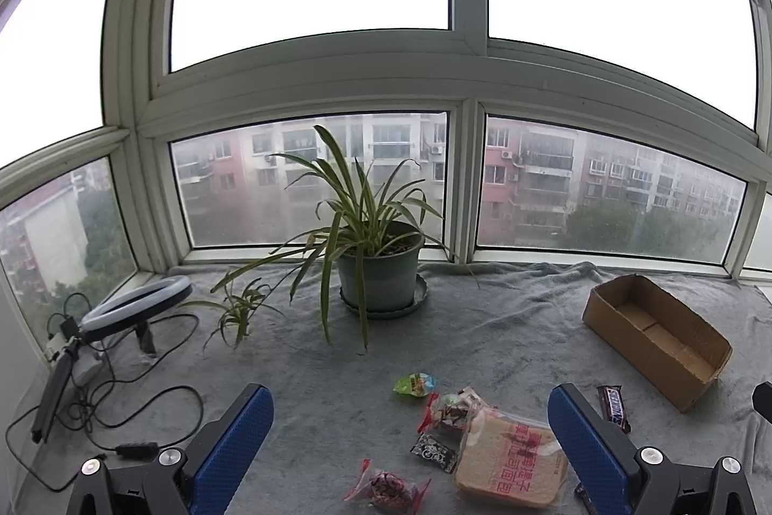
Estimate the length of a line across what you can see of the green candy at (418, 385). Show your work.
Real span ≈ 5.0 cm
Opposite edges: (394, 385), (434, 385)
Apparent span = 434 - 394 = 40 px
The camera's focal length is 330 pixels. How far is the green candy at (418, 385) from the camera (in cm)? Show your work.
Distance from the camera = focal length × real span / apparent span = 330 × 5.0 / 40 = 41.2 cm
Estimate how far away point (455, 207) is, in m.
0.601
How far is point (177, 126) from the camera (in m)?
0.480
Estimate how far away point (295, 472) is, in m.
0.293
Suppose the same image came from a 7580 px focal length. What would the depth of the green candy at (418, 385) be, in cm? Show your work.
Distance from the camera = focal length × real span / apparent span = 7580 × 5.0 / 40 = 947.5 cm
